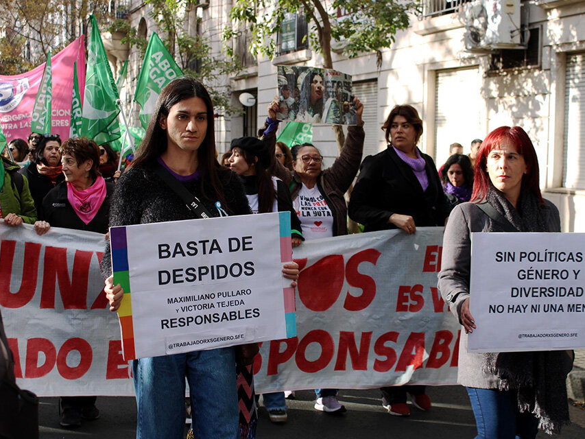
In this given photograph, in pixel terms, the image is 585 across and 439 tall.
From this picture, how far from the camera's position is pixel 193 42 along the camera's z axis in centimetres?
1876

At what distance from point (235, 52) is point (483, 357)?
21.1 metres

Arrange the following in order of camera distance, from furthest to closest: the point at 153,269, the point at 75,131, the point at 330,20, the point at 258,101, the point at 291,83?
the point at 258,101, the point at 330,20, the point at 75,131, the point at 291,83, the point at 153,269

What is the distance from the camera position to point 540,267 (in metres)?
3.09

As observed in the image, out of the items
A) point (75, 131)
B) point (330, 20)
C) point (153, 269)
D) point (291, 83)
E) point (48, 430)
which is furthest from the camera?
point (330, 20)

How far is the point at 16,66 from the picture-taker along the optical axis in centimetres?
3227

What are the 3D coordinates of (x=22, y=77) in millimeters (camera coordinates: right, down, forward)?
(-4589, -2424, 12583)

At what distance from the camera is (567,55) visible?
1113 centimetres

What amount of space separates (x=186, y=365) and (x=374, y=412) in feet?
8.24

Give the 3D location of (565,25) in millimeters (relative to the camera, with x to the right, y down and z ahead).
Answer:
(4073, -2902, 10869)

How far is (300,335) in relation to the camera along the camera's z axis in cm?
505

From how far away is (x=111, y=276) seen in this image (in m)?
2.74

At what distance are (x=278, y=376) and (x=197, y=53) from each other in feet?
50.3

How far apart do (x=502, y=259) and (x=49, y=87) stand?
8444 millimetres

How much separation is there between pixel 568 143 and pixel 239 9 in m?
5.41

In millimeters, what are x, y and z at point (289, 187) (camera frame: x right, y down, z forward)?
(-21, -244, 5611)

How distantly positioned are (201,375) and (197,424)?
0.19 meters

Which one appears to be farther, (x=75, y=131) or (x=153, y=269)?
(x=75, y=131)

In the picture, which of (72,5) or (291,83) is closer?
(291,83)

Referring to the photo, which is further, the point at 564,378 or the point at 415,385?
the point at 415,385

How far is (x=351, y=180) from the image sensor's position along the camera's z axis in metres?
5.69

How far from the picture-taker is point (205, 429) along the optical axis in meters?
2.84

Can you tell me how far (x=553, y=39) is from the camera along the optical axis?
1108cm
